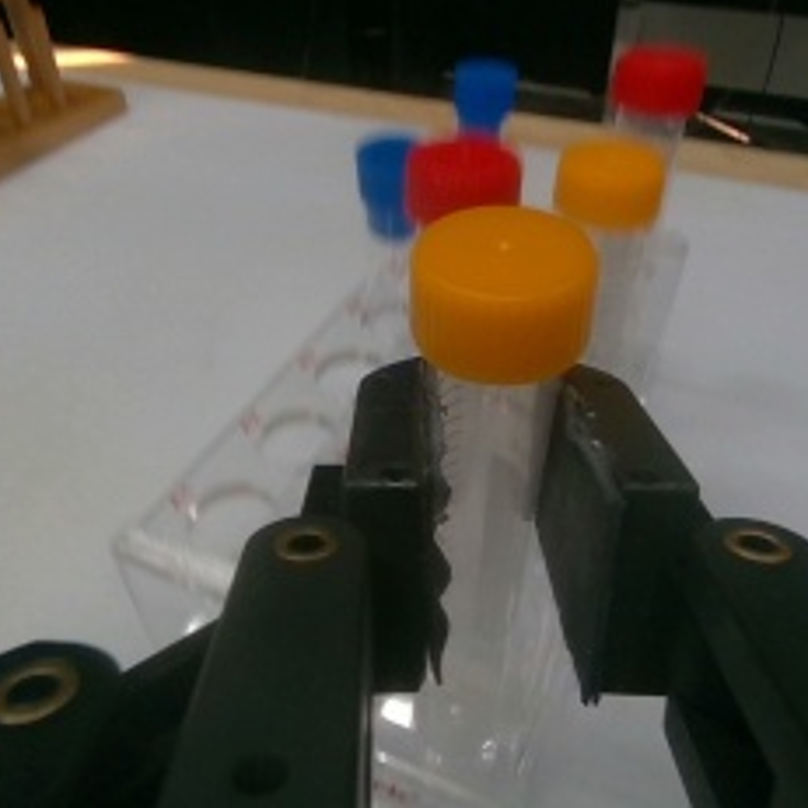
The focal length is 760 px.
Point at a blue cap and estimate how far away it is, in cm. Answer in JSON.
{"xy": [383, 152], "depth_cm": 16.1}
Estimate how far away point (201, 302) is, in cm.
32.7
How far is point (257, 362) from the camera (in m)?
0.30
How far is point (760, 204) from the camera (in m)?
0.39
